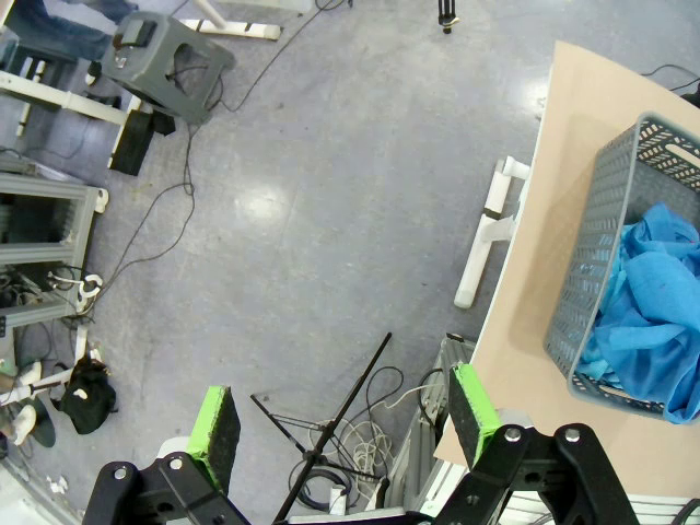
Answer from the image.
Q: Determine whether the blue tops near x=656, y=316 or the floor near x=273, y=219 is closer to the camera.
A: blue tops
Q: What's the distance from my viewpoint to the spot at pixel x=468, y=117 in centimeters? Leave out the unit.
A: 127
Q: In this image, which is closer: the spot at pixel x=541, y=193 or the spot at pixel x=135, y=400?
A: spot at pixel x=541, y=193
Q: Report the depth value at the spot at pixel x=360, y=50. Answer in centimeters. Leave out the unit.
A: 133
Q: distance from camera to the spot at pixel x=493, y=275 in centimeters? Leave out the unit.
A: 128
